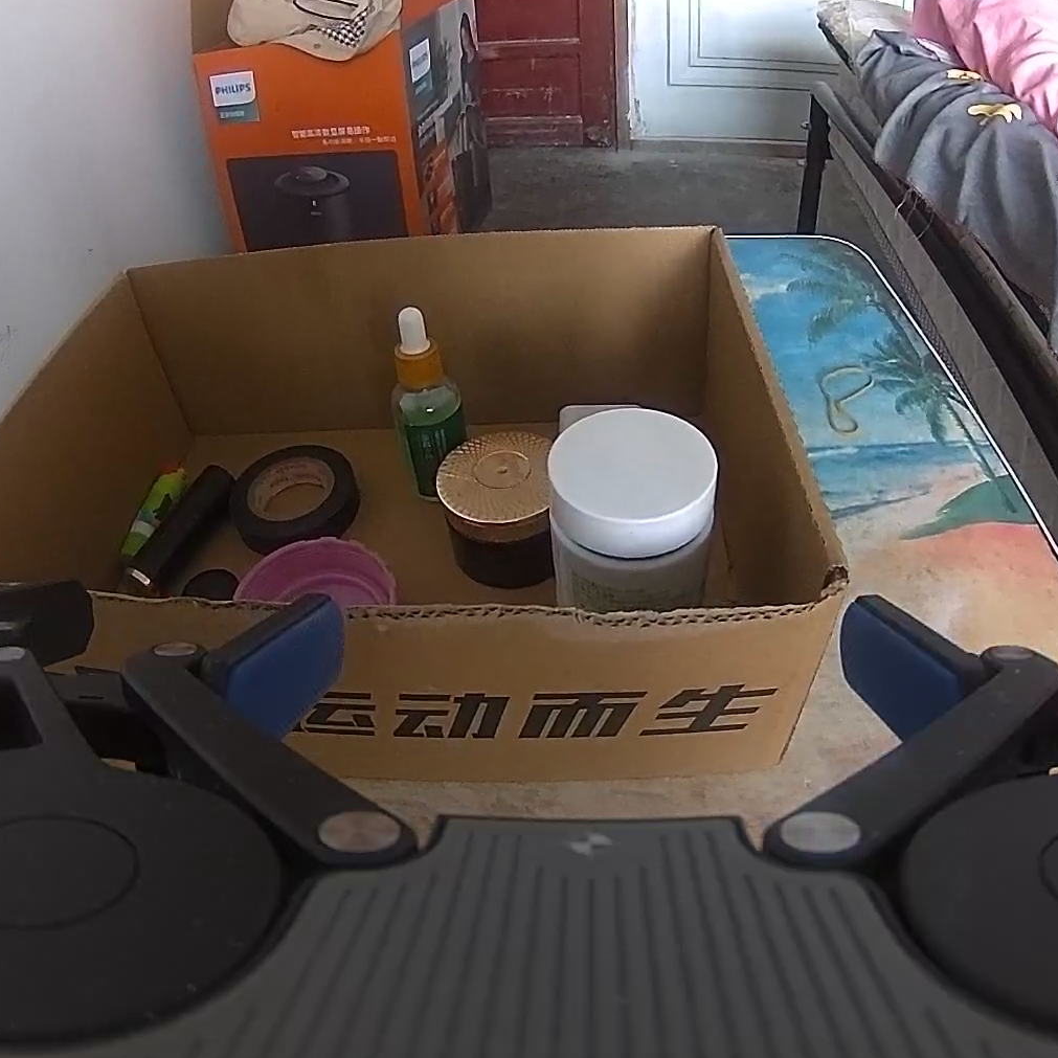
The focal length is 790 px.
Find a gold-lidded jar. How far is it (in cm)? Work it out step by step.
Pixel: (494, 481)
Edge pixels: (493, 433), (495, 586)
Apparent size = √((495 - 493)² + (586 - 433)²) = 153 px
Physical size ≈ 6.6 cm
Depth = focal length · physical size / apparent size = 790 · 6.6 / 153 = 34.1 cm
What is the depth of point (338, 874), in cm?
5.0
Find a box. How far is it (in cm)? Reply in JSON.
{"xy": [221, 358], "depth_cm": 38.9}
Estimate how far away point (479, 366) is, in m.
0.396
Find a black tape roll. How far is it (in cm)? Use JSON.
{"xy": [319, 467], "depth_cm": 37.7}
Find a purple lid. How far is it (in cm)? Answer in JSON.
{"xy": [331, 566], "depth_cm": 32.1}
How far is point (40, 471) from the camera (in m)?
0.280
